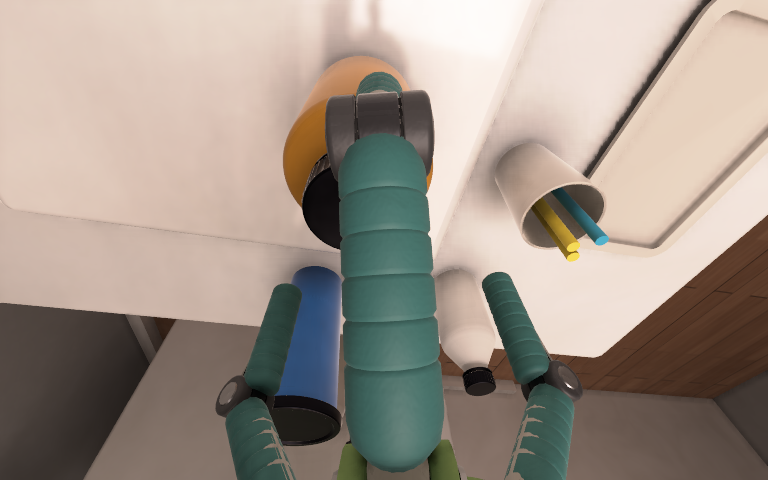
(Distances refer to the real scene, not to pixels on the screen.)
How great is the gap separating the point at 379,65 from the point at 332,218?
0.113 m

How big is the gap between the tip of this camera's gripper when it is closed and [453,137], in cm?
14.5

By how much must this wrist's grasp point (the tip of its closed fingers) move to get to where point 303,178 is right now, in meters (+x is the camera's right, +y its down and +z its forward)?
(-0.039, -0.028, 0.011)

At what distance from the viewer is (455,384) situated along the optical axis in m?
2.314

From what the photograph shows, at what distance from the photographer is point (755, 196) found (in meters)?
0.317

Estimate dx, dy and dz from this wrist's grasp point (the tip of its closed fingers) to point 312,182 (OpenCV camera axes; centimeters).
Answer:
(-2.9, -2.2, -1.4)

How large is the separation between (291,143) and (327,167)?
0.034 metres

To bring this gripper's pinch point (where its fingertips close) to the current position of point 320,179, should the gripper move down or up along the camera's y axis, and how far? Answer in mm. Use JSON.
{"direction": "up", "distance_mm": 23}

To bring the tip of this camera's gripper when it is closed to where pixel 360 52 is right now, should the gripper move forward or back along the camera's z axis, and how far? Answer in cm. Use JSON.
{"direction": "forward", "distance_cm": 7.2}

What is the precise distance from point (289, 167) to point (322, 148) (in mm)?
22

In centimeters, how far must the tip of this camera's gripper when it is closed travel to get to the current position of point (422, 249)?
9.0

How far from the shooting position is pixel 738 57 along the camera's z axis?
0.766ft

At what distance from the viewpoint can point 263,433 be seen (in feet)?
0.317

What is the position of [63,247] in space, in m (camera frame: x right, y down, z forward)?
(-0.339, 0.008, 0.331)

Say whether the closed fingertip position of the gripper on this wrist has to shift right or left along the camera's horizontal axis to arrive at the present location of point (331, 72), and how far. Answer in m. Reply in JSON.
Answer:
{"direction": "left", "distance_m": 0.032}

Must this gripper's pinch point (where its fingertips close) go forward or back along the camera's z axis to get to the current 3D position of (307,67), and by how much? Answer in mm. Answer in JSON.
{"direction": "forward", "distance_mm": 77}

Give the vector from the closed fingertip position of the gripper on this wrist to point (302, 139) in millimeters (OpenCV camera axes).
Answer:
(-37, -44, 4)

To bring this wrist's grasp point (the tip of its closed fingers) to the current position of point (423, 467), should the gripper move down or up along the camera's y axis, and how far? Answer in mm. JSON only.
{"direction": "down", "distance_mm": 30}

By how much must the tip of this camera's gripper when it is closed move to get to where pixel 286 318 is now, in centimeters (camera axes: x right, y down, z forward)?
(-4.4, 3.4, 0.1)

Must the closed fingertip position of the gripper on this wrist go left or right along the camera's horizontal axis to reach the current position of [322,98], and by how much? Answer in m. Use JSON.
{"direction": "left", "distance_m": 0.029}
